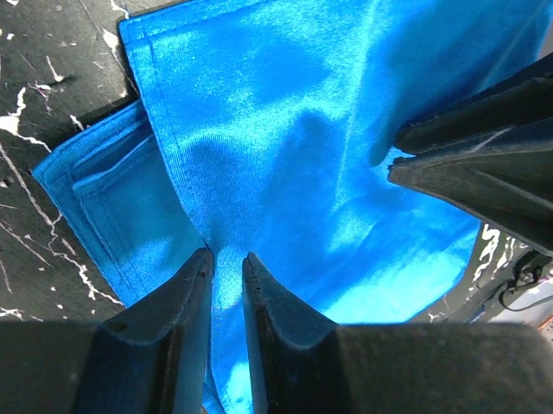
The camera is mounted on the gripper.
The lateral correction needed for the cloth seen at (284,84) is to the right.
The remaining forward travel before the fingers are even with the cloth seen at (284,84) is 5.0 centimeters.
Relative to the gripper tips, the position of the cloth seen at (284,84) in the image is higher.
